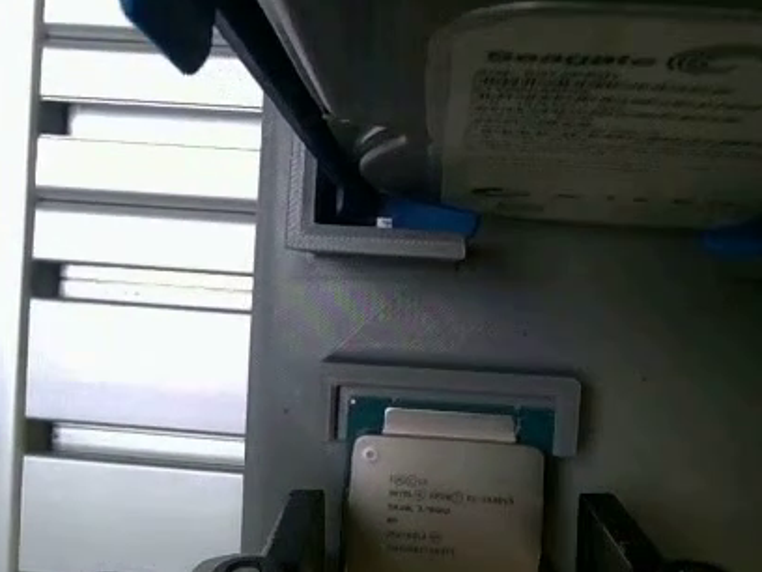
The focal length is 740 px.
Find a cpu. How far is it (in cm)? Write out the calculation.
Position in the image: (441, 526)
Edge pixels: (344, 520), (542, 533)
Span in pixels = sqrt((542 - 344)^2 + (533 - 520)^2) = 198 px
Actual span ≈ 4.2 cm
Distance from the camera = focal length * actual span / span in pixels = 740 * 4.2 / 198 = 15.7 cm
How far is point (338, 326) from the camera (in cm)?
16.8
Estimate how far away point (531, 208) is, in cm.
13.6
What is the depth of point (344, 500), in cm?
15.7
